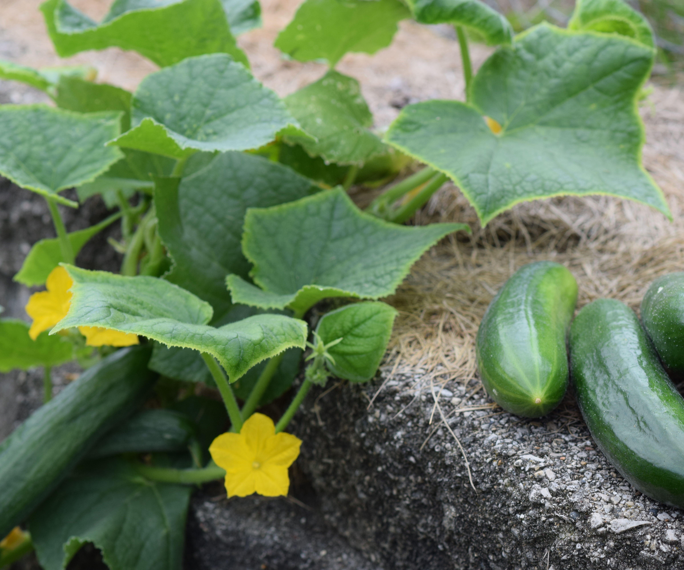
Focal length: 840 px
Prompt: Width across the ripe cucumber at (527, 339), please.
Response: about 4.5 centimetres

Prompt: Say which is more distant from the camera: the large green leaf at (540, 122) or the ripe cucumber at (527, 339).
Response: the large green leaf

